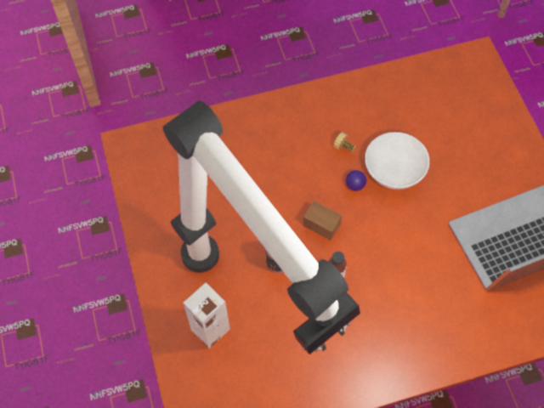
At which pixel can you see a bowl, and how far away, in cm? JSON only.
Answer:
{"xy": [397, 161], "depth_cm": 221.9}

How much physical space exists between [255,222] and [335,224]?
0.686 metres

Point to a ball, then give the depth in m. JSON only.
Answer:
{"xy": [355, 180], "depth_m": 2.136}

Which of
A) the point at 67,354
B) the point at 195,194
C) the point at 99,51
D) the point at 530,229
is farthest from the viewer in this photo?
the point at 99,51

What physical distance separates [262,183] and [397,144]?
385 millimetres

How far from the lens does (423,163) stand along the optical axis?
7.138 feet

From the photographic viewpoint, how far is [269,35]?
331.5cm

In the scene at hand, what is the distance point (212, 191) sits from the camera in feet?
7.172

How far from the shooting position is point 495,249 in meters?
2.085

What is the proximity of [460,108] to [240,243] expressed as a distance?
74.6cm

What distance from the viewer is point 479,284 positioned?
6.743 ft

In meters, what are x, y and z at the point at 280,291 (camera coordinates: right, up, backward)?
(0.020, -0.223, -2.051)

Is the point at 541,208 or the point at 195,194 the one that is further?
the point at 541,208

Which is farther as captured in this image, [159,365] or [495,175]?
[495,175]

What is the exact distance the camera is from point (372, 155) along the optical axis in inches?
86.61

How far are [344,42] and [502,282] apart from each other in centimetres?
157.6

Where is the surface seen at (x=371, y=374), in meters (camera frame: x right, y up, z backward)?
(0.241, -0.410, -1.951)

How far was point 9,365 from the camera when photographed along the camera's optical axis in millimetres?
2689

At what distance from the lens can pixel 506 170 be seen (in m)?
2.207
